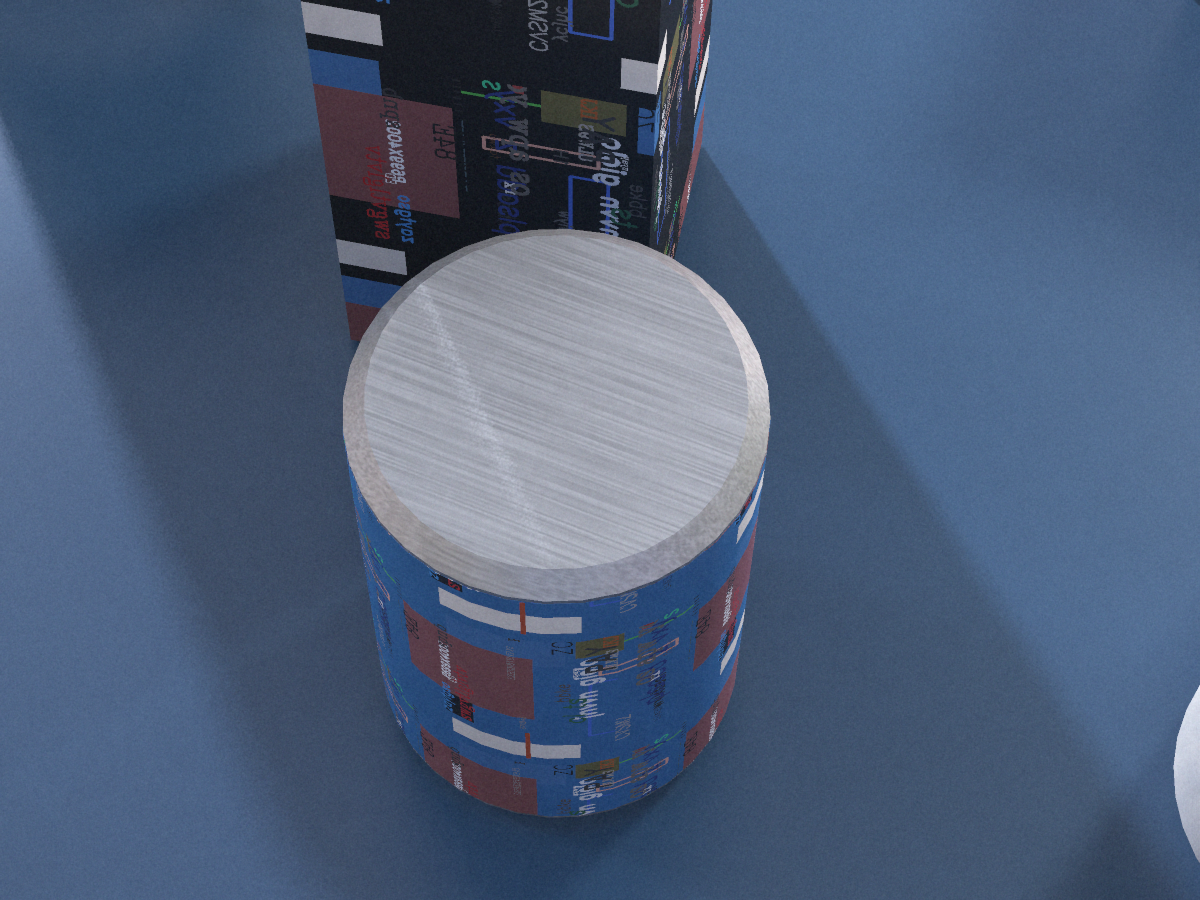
Measured from the camera, the can near <557, 514> is 42.8 centimetres away.
Between the spot at pixel <344, 242> and the spot at pixel <536, 341>, the nearer to the camera turns out to be the spot at pixel <536, 341>.
Measured from the camera, the spot at pixel <423, 47> is 47.1 centimetres away.
Straight-line distance, the spot at pixel <731, 694> to the can near <557, 514>: 11.7 centimetres.
Comparing how far the spot at pixel <230, 433> and the spot at pixel <512, 39> are from the camera, the nearer is the spot at pixel <512, 39>.
